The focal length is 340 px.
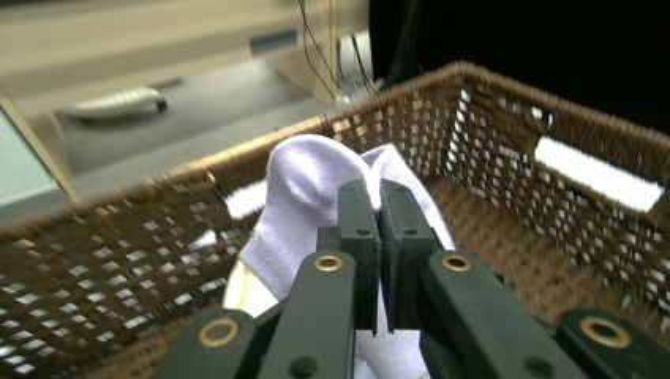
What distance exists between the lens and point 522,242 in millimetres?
292

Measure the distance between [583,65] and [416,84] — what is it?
1.052 m

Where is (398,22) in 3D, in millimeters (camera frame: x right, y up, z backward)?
(269, 708, -1448)

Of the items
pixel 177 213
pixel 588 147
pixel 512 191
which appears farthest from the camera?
pixel 512 191

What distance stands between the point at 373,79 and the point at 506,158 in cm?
143.8

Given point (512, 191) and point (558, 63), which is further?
point (558, 63)

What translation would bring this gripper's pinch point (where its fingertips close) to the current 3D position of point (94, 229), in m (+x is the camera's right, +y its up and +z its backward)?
(-0.141, -0.014, -0.072)

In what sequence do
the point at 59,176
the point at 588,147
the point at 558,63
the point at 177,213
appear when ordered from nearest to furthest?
the point at 177,213
the point at 588,147
the point at 558,63
the point at 59,176

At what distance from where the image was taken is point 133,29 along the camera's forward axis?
1.137 metres

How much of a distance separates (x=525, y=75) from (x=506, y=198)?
1.086 meters

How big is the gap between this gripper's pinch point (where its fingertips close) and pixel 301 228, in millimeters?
33

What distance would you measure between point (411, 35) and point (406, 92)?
1.286 metres

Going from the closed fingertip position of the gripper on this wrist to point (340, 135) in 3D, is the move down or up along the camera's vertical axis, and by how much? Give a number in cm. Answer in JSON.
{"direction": "up", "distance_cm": 4.8}

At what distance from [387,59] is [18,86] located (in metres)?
1.338

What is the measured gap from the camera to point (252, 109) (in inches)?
68.96

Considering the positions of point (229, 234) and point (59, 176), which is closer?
point (229, 234)

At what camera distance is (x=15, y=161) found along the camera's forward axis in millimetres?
1120

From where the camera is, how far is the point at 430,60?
58.81 inches

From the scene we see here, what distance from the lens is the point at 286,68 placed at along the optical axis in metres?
1.952

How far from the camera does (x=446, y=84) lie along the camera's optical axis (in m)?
0.295

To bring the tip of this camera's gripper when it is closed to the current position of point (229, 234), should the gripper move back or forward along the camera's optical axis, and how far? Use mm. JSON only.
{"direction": "forward", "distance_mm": 125}

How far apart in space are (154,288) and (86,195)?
53.40 inches

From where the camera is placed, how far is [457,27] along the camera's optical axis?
133.0cm

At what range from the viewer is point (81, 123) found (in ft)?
5.522

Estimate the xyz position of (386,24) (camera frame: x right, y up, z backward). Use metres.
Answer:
(0.219, 0.711, -1.469)

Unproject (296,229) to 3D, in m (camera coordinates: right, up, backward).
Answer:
(-0.016, -0.016, -0.137)
